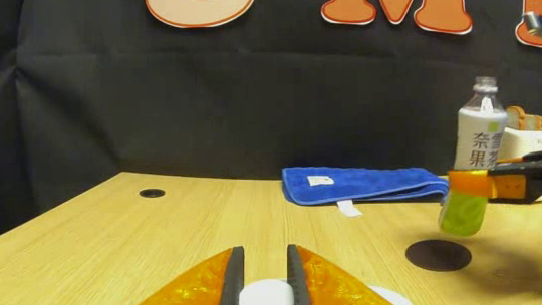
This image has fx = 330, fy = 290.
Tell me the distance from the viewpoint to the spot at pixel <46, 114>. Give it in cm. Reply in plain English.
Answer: From where the picture was taken, the spot at pixel <46, 114> is about 64.5 cm away.
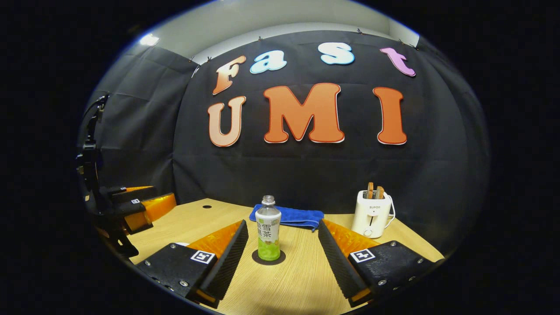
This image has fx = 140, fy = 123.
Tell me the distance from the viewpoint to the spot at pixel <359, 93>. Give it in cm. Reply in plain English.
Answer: From where the picture was taken, the spot at pixel <359, 93> is about 51.1 cm away.
